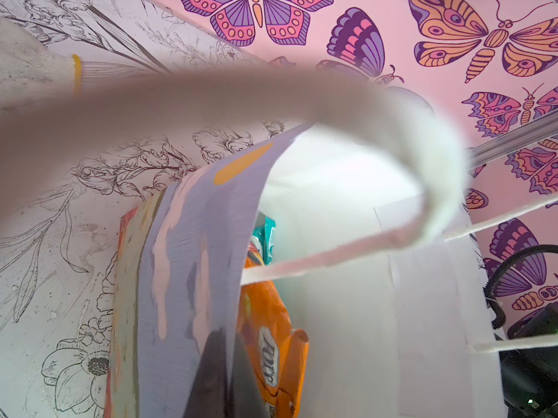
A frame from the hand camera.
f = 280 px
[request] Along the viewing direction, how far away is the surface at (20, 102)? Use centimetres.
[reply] 27.9 centimetres
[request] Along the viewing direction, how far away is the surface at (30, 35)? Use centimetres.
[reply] 30.5 centimetres
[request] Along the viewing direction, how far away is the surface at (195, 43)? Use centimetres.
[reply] 47.9 centimetres
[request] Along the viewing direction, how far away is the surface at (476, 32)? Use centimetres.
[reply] 59.0 centimetres
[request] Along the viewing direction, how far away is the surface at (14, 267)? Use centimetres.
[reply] 24.2 centimetres
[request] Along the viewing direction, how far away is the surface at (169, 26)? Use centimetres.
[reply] 45.5 centimetres
